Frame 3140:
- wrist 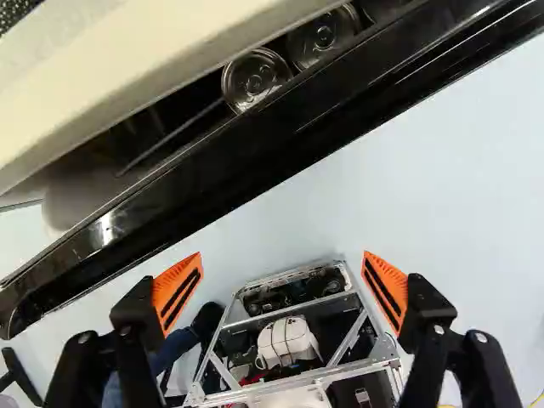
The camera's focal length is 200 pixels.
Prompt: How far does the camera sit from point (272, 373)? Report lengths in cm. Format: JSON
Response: {"value_cm": 61.6}

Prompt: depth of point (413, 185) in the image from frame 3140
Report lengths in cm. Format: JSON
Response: {"value_cm": 86.0}

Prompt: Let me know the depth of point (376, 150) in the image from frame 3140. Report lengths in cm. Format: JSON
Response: {"value_cm": 83.0}

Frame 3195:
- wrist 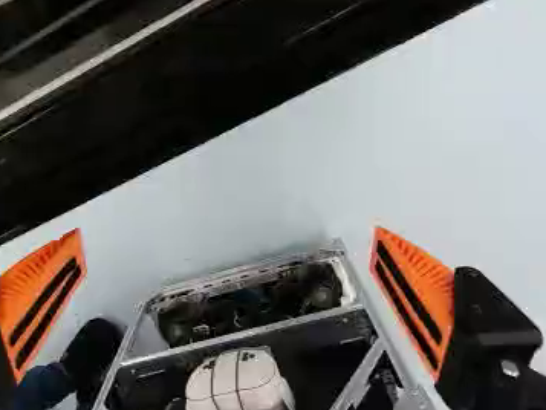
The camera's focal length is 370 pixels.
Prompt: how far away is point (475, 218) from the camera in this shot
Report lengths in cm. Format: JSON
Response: {"value_cm": 102.4}

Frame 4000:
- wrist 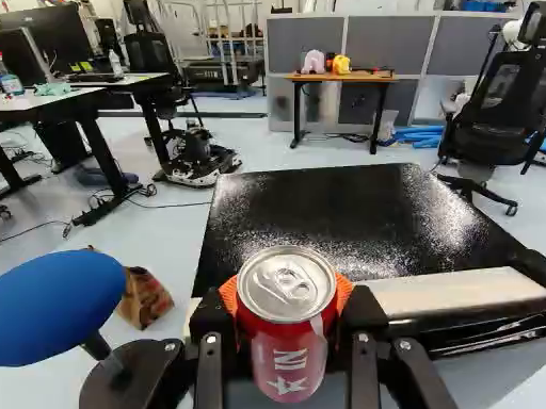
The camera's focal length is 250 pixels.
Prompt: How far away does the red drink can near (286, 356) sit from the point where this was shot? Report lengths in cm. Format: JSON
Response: {"value_cm": 12.9}

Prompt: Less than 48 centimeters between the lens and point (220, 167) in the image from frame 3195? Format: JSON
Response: {"value": false}

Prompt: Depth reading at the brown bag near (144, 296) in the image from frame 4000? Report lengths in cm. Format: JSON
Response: {"value_cm": 105.2}

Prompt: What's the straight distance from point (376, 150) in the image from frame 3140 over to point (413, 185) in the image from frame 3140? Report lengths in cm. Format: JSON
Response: {"value_cm": 22.7}

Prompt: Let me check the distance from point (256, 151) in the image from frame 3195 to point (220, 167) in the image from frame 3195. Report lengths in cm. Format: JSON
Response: {"value_cm": 9.8}

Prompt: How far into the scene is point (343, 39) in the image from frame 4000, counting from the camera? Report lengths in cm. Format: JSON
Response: {"value_cm": 272.1}

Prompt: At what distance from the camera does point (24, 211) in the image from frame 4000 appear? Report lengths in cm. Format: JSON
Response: {"value_cm": 210.6}

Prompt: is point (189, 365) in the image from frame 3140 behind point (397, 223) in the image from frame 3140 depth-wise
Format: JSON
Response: {"value": true}

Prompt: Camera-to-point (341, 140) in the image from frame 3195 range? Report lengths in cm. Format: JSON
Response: {"value_cm": 92.1}

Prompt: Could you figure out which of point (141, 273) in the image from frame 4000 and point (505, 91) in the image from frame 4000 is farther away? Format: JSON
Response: {"value": "point (505, 91) in the image from frame 4000"}

